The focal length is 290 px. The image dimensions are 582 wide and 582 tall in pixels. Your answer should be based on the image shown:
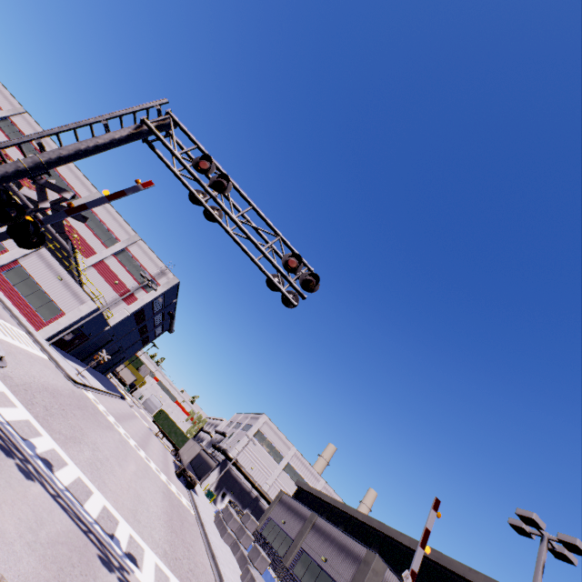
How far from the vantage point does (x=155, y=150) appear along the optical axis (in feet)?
32.6

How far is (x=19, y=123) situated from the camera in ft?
131

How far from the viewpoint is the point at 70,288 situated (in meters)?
28.3

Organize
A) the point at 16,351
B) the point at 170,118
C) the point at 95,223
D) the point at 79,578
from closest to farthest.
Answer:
the point at 79,578, the point at 170,118, the point at 16,351, the point at 95,223

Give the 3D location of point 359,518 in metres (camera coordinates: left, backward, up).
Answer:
(-7.36, -31.19, -24.41)

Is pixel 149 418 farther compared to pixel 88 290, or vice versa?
pixel 149 418

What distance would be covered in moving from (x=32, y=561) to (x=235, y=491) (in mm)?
50934

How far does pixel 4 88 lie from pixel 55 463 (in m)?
56.3

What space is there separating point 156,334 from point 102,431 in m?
41.5

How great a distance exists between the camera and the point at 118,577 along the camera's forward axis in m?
7.89

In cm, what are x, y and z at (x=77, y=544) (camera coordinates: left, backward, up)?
(547, -747, -650)

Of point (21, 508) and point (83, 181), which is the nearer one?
point (21, 508)

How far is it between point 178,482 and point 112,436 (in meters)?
15.2

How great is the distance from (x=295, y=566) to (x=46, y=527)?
887 inches

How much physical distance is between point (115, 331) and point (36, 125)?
31.3m

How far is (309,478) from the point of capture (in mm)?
53312

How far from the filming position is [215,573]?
639 inches

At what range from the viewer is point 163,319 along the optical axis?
52031mm

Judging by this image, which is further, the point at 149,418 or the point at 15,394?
the point at 149,418

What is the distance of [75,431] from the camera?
14.5 m

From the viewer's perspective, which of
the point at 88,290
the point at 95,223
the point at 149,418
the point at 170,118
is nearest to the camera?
the point at 170,118

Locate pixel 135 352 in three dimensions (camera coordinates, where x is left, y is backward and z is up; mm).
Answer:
(30154, -56594, -11938)

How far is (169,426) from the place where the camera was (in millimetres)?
52750
